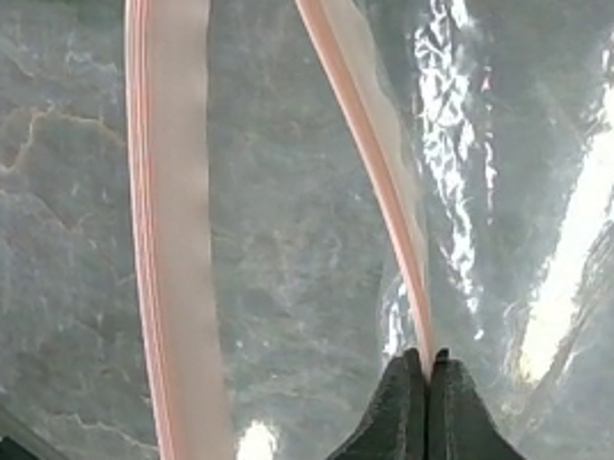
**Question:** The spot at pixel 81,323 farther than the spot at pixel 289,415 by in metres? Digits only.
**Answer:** 0.078

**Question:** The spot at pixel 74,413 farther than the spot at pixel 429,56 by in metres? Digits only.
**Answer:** 0.162

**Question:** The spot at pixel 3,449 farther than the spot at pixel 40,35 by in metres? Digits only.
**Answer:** 0.075

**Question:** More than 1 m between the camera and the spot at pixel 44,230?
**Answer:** no

